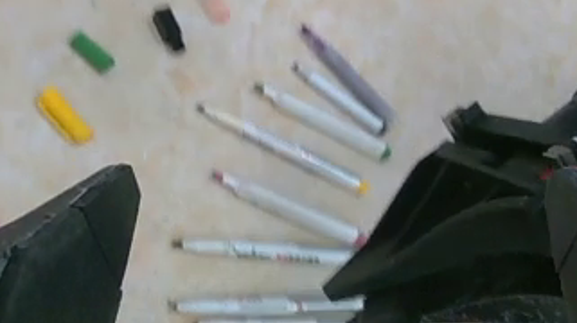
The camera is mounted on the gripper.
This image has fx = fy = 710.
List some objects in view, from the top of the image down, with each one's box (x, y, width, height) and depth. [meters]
- black marker cap: [153, 5, 32, 49], 0.496 m
- purple marker: [300, 25, 95, 110], 0.546 m
- white marker: [291, 63, 94, 72], 0.534 m
- white marker: [253, 83, 139, 79], 0.518 m
- yellow marker cap: [36, 86, 57, 58], 0.439 m
- white marker: [196, 102, 172, 92], 0.494 m
- white marker: [212, 170, 153, 76], 0.469 m
- white marker: [173, 239, 179, 27], 0.459 m
- white marker: [169, 294, 194, 24], 0.436 m

